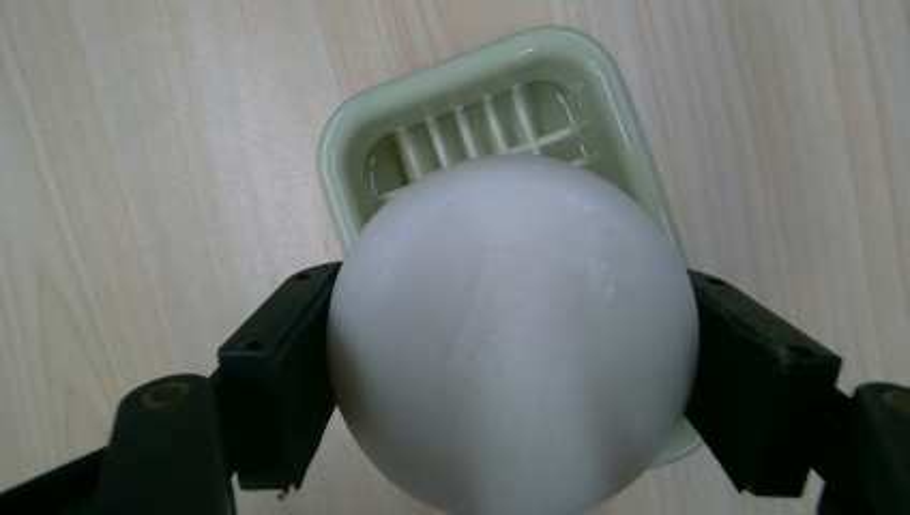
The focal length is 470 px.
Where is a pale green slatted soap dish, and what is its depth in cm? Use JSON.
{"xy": [529, 95], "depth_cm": 13.8}
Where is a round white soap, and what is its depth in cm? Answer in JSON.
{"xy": [514, 320], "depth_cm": 6.9}
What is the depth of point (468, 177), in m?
0.073
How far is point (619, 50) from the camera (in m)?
0.150
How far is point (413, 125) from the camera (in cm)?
13.4
